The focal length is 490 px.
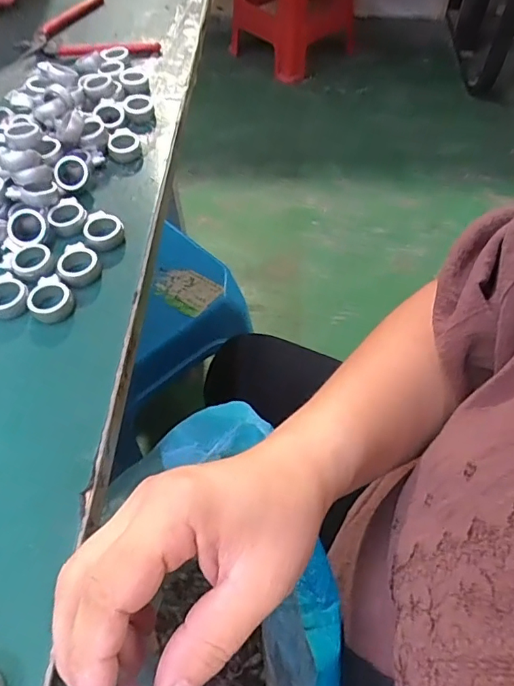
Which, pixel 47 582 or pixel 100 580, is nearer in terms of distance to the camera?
pixel 100 580

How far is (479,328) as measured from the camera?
249 millimetres

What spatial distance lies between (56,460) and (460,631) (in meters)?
0.193

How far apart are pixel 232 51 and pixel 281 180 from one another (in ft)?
2.146

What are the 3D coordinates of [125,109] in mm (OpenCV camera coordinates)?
(-109, -192, 410)

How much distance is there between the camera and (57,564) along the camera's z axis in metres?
0.219

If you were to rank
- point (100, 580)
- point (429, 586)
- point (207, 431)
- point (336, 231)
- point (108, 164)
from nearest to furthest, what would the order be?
point (100, 580), point (429, 586), point (207, 431), point (108, 164), point (336, 231)

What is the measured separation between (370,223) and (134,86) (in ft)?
3.415

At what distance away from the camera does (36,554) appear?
0.221m

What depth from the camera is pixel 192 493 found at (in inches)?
7.07

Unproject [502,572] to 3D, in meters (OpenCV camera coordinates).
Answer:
(0.087, 0.082, 0.175)

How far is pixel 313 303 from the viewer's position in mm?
1238

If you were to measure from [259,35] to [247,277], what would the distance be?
3.151ft

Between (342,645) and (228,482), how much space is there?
168 mm

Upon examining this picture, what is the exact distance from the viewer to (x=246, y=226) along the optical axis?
1.358 metres

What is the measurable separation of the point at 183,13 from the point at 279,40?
131.8 centimetres

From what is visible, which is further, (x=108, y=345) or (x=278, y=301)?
(x=278, y=301)

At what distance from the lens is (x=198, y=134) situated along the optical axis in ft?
5.249

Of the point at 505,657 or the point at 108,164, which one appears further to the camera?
the point at 108,164

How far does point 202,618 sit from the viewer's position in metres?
0.175

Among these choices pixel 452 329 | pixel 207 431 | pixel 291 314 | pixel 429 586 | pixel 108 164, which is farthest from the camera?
pixel 291 314

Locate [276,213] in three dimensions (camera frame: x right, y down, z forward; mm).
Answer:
(55, -366, 1406)

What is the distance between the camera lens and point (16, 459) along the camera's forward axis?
246 millimetres
